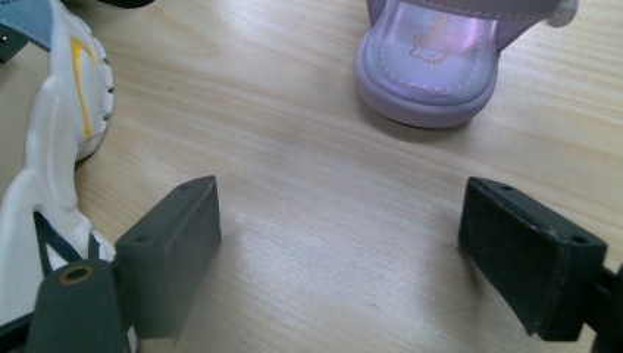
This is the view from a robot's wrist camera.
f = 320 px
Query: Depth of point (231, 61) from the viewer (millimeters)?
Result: 145 millimeters
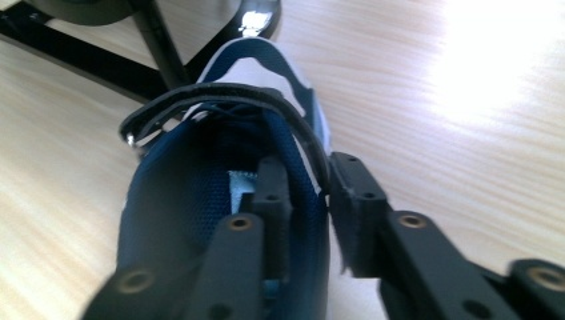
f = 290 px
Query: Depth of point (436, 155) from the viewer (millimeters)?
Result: 199 millimeters
